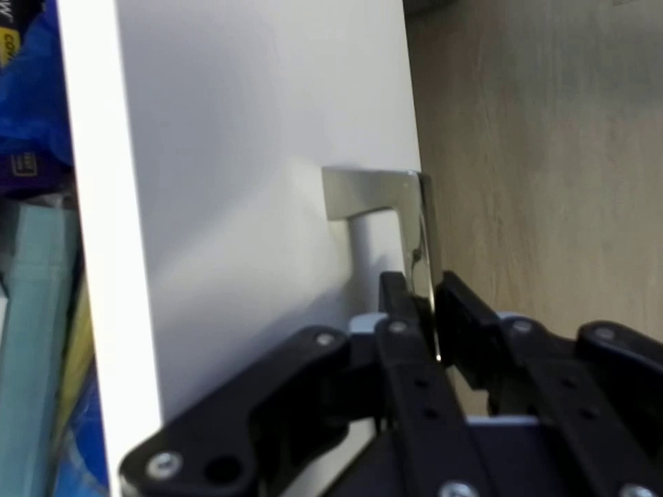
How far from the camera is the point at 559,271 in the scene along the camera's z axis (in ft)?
2.900

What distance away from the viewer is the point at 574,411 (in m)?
0.089

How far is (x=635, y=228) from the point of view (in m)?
0.825

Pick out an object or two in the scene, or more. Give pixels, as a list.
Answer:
- silver handle (400,195)

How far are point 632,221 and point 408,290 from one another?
0.820m

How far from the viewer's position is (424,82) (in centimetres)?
99.5

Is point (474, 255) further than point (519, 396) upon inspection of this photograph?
Yes

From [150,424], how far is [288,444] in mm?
34

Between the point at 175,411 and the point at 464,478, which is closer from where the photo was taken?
the point at 464,478

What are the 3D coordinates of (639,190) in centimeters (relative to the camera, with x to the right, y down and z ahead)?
(49.6, -9.4, 81.9)

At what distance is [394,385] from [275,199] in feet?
0.266

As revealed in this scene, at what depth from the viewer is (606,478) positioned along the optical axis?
0.073 meters

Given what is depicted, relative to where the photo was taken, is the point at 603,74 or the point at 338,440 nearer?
the point at 338,440

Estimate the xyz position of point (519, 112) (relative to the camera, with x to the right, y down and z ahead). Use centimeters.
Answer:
(33.5, -24.3, 90.8)

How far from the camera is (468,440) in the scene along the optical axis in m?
0.080

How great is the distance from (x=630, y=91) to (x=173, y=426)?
0.937 metres

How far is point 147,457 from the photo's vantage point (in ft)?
0.275

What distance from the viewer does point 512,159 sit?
3.007ft
